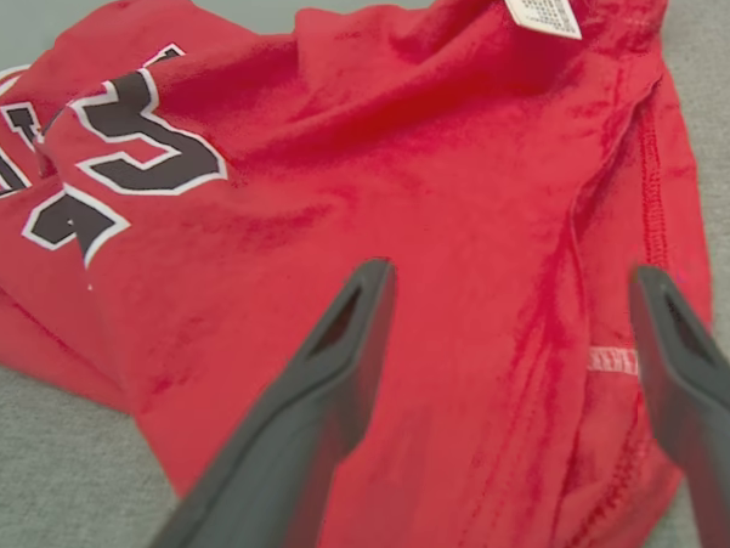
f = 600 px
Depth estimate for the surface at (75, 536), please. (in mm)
162
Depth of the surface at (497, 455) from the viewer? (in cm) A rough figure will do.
13
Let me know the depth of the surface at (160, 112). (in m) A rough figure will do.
0.23
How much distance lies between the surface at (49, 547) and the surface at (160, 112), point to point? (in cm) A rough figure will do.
14
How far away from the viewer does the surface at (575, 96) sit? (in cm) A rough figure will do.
21
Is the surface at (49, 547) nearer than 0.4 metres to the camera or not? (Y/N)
Y.
